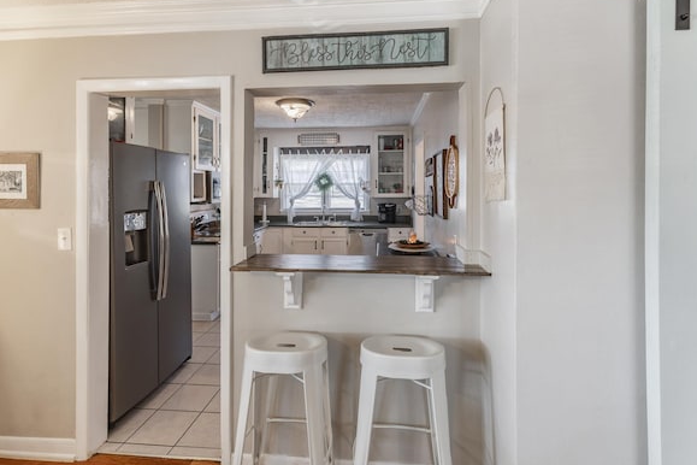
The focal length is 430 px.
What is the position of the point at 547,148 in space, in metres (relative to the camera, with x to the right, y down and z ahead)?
(0.69, -0.29, 1.49)

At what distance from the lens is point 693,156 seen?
4.37ft

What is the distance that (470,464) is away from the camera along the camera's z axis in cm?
207

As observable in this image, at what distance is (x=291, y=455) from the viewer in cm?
215

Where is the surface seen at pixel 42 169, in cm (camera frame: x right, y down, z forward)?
(-159, -33, 224)

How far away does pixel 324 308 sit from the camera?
7.02 feet

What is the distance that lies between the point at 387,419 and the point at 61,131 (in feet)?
7.26

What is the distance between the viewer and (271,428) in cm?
216

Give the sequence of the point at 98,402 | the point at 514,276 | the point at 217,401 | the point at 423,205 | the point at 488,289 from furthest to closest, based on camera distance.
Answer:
the point at 423,205
the point at 217,401
the point at 98,402
the point at 488,289
the point at 514,276

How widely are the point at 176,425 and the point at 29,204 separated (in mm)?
1513

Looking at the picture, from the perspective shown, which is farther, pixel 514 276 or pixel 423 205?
pixel 423 205

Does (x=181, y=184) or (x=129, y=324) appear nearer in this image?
(x=129, y=324)

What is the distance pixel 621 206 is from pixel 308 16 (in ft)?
5.29

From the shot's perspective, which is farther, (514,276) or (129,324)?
(129,324)

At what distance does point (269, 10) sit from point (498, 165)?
1.34 meters

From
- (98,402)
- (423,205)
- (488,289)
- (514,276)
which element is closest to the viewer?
(514,276)

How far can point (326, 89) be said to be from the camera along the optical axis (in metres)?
2.19

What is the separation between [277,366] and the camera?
1766mm

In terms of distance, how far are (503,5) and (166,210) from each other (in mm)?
2413

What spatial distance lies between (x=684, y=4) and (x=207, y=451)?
9.22 ft

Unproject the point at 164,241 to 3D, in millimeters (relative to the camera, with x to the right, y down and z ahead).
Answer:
(-1267, 63, 2947)

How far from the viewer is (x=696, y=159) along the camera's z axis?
1.33m

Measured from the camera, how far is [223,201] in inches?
85.3
